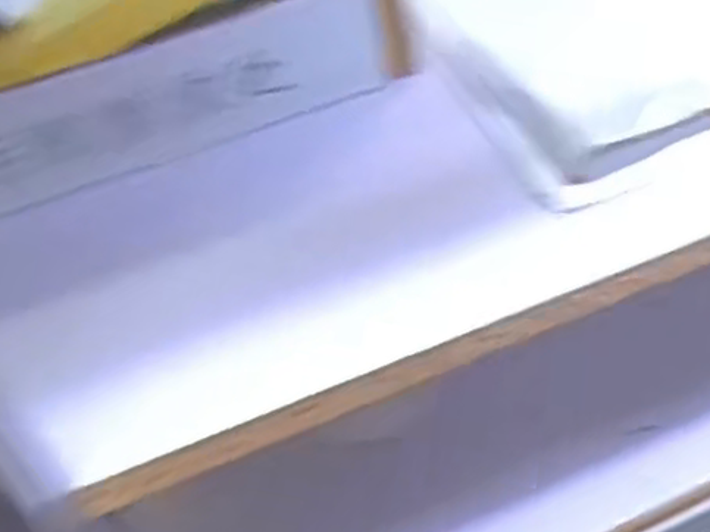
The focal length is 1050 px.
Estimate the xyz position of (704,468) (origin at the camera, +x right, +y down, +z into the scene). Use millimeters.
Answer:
(205, 118, 589)

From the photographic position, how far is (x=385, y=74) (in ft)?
1.485

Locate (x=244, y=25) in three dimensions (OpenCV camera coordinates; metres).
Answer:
(-0.040, -0.094, 0.423)

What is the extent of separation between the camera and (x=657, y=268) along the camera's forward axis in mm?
365

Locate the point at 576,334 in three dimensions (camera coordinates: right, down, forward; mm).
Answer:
(129, 39, 591)

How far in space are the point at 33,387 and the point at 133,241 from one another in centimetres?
6.4

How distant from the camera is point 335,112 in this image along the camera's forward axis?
0.444 metres

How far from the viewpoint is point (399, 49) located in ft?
1.468

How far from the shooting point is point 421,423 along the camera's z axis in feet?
1.911

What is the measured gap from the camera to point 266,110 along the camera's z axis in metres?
0.436

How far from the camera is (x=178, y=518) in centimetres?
52.0

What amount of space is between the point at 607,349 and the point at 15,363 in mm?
335

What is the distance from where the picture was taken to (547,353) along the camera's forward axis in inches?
23.26

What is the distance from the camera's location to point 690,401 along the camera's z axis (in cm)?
60.6
